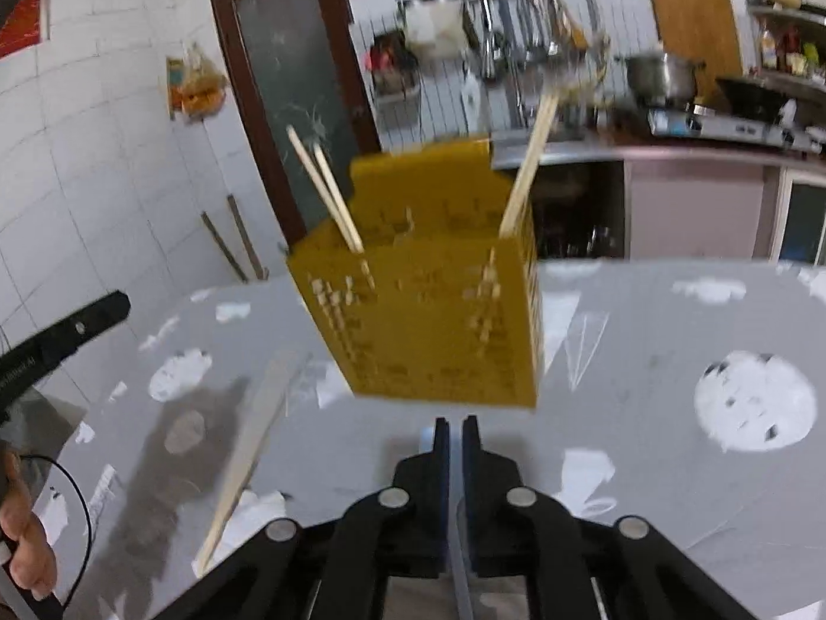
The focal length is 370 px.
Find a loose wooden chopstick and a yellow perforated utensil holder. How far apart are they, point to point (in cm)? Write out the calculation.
Loose wooden chopstick: pixel (249, 446), depth: about 26.4 cm
Yellow perforated utensil holder: pixel (439, 328), depth: about 22.2 cm
Difference across the image: about 19.1 cm
Depth difference = 26.4 - 22.2 = 4.2 cm
Distance = sqrt(difference across the image^2 + depth difference^2) = sqrt(19.1^2 + 4.2^2) = 19.6 cm
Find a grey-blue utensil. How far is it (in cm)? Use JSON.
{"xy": [468, 606], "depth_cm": 14.7}
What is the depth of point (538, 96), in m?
1.14
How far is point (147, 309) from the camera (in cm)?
105.8
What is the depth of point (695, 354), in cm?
23.9
